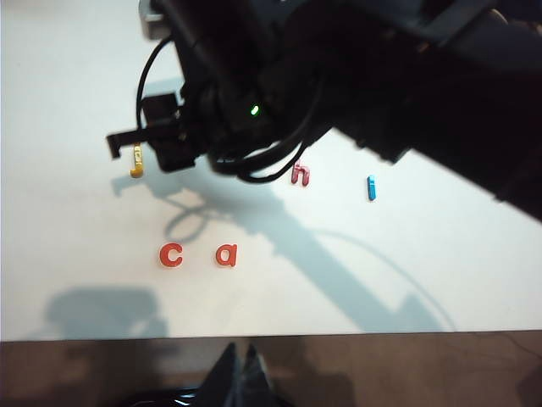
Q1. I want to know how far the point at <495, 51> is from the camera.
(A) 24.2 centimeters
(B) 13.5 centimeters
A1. (B) 13.5 centimeters

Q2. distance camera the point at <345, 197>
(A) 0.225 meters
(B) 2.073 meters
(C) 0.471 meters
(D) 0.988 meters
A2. (C) 0.471 meters

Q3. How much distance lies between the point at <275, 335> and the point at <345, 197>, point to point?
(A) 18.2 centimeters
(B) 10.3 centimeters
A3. (A) 18.2 centimeters

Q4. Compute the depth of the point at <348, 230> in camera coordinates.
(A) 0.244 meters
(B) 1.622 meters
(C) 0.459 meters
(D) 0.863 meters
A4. (C) 0.459 meters

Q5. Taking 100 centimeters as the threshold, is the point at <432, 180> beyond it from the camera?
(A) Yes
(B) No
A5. (B) No

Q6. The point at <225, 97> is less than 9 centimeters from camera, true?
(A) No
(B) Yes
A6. (A) No

